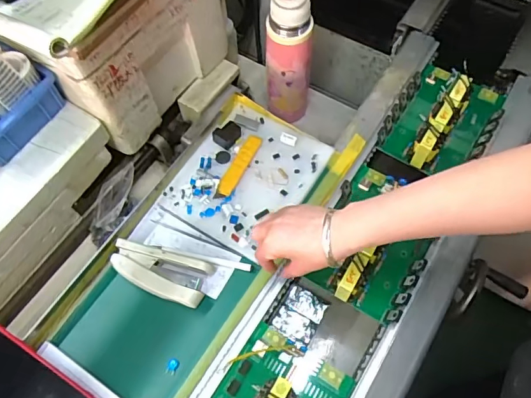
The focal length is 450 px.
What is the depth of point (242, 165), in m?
0.582
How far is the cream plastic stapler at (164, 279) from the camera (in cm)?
51.8
